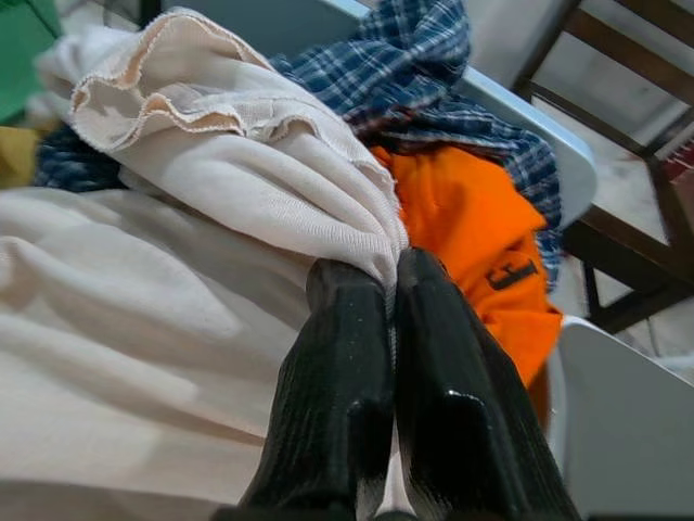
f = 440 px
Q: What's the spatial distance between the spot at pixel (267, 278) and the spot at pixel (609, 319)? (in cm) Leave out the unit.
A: 84.2
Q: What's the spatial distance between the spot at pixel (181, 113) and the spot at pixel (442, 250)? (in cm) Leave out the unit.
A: 11.9
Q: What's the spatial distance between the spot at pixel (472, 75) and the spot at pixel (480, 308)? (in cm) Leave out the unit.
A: 21.0
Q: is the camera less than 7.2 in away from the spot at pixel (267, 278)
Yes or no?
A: Yes
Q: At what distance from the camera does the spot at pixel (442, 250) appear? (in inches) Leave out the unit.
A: 7.5
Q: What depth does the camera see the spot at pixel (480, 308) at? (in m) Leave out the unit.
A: 0.187
